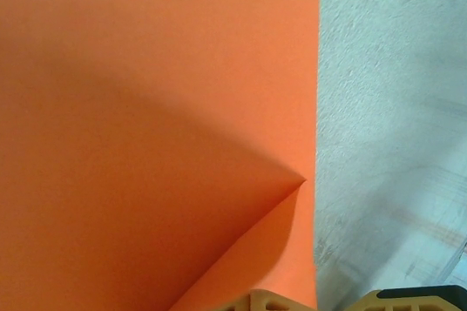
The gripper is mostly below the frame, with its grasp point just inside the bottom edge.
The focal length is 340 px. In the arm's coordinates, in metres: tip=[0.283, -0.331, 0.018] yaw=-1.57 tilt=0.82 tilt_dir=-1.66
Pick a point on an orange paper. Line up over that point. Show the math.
Orange paper: pixel (144, 105)
Spot straight below the gripper: (243, 302)
Error right in the picture ≈ -0.022 m
Error up in the picture ≈ 0.061 m
Picture right, in the arm's axes = (cos(yaw), sin(yaw)) = (cos(-1.57), sin(-1.57)) = (0.001, -1.000)
Picture up, in the arm's axes = (-sin(yaw), cos(yaw)) = (1.000, 0.001)
Move = error right · picture right + error up · picture up = -0.022 · (0.001, -1.000) + 0.061 · (1.000, 0.001) = (0.061, 0.022) m
Goal = tip + move = (0.283, -0.331) + (0.061, 0.022) = (0.344, -0.309) m
Length of the move = √(0.061² + 0.022²) = 0.065 m
Lined up before the move (within 0.02 m)? 0.065 ≥ 0.02, so no
